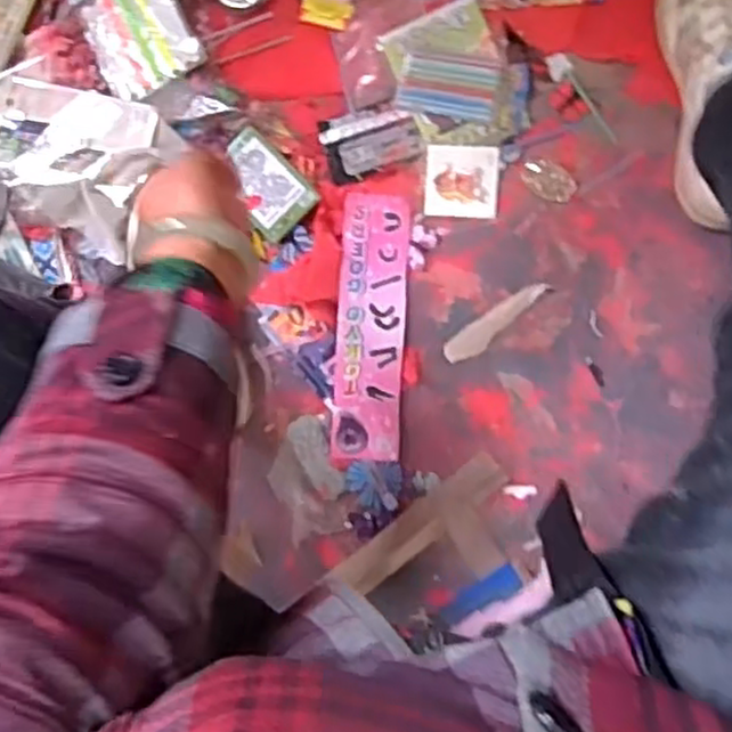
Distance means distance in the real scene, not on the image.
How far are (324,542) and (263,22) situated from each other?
0.479 m

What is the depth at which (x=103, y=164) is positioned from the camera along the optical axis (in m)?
0.689

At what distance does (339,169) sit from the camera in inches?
28.31

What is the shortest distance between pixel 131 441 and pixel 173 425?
2.1 cm

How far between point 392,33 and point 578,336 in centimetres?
31.1

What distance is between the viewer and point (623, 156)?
0.708 metres

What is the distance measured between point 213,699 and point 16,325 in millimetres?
212

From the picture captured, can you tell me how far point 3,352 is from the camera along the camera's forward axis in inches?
14.29

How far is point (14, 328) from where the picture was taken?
373mm

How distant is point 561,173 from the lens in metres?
0.714

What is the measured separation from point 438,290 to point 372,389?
0.106 metres

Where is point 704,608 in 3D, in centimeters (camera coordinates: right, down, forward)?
(13.5, 9.4, 36.1)

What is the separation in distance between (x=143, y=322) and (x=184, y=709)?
0.177 metres

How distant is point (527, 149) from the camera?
716 mm

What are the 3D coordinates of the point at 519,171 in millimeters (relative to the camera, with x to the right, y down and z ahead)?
(132, -176, 718)

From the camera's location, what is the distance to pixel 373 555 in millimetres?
743

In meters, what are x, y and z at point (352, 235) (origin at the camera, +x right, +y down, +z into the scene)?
(-0.014, -0.119, 0.709)

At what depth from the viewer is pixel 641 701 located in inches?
10.95
